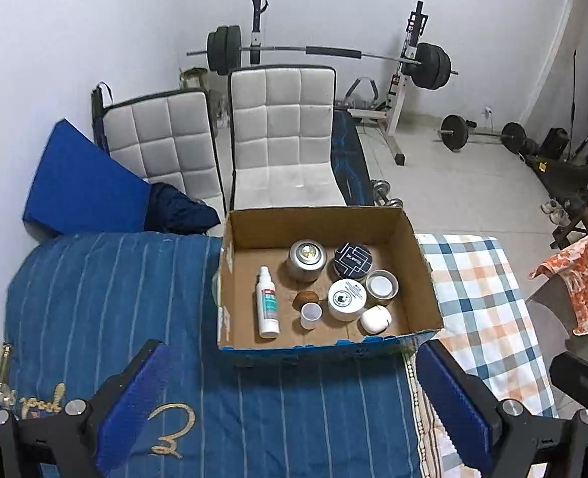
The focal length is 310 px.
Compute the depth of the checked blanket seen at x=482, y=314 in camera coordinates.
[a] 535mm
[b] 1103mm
a
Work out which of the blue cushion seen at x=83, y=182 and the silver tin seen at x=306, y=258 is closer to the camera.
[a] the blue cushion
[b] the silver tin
b
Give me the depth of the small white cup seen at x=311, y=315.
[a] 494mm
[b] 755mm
a
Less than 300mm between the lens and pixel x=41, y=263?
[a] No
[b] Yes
a
